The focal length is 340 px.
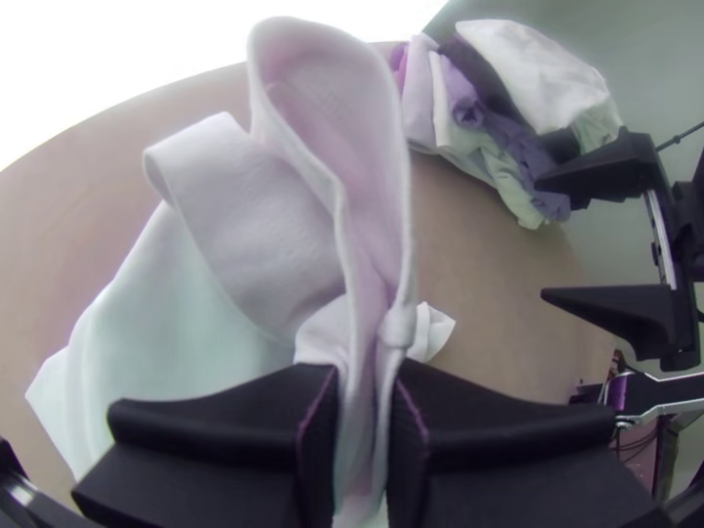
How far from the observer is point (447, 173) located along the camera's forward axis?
431 mm

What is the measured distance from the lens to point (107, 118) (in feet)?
0.796

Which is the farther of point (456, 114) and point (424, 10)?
point (424, 10)

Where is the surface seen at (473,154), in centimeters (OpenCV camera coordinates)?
(16.0, -14.5, 41.0)

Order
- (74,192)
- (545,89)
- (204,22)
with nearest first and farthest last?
(74,192), (545,89), (204,22)

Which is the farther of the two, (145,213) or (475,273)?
(475,273)

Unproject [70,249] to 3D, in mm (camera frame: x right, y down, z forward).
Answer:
(-227, -13, 202)

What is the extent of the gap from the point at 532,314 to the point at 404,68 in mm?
381

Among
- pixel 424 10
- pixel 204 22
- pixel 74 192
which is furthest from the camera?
pixel 424 10

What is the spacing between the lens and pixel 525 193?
1.377 feet

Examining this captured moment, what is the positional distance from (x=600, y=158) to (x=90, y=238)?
378mm

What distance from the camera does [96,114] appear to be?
0.780ft

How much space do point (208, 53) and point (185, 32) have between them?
62 millimetres

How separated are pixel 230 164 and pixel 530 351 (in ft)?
1.420

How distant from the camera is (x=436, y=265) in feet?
1.203

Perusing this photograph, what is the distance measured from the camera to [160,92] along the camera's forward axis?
0.278 m

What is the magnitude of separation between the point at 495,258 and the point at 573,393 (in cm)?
27.2

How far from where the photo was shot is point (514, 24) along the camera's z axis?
32.0cm

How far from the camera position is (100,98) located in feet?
0.802

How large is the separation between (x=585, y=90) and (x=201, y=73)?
45.0cm

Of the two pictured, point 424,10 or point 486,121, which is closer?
point 486,121

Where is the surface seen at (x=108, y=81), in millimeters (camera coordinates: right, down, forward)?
(-266, -200, 255)

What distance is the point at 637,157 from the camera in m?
0.150
